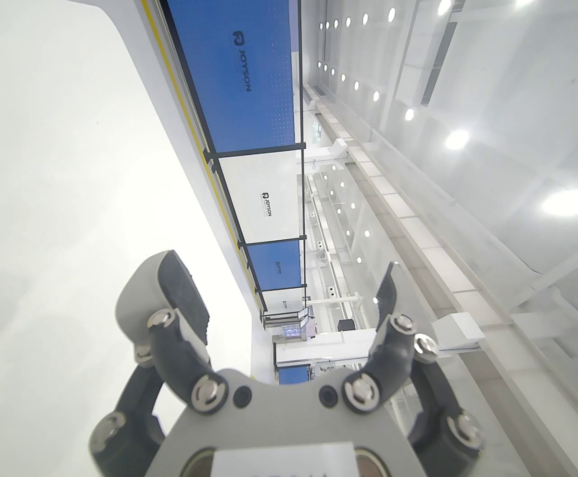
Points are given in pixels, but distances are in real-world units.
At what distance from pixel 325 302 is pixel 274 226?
13.438 feet

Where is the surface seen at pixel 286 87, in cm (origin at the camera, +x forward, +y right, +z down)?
(185.5, -0.2, -150.2)

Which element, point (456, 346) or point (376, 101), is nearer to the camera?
point (456, 346)

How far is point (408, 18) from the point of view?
14.700 feet

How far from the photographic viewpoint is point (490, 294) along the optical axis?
3.467 meters

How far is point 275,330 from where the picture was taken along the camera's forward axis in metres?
5.041

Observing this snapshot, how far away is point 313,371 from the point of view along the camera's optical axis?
17.305ft

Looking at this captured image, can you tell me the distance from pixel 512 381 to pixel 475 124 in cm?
416.0

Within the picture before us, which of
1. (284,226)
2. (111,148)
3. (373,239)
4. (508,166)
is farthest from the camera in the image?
(373,239)

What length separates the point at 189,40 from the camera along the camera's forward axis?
162.9 cm

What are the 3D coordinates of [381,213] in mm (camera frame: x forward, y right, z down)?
(5641, 2648, -1051)

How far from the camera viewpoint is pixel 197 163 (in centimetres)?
190.4

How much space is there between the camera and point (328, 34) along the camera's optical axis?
7.919 m

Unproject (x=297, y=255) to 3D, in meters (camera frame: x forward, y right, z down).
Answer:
(3.176, 0.177, 0.069)

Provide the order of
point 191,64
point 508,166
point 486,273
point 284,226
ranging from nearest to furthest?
point 191,64, point 284,226, point 508,166, point 486,273

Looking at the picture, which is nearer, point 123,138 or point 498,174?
point 123,138

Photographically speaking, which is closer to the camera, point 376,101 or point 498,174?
point 498,174

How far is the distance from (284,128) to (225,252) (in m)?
1.463

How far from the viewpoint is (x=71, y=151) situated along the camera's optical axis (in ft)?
0.675

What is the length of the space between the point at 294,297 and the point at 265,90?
10.901ft

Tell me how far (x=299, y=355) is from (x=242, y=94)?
16.005 ft

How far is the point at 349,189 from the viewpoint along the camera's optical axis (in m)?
6.994

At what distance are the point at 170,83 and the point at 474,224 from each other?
488.6cm
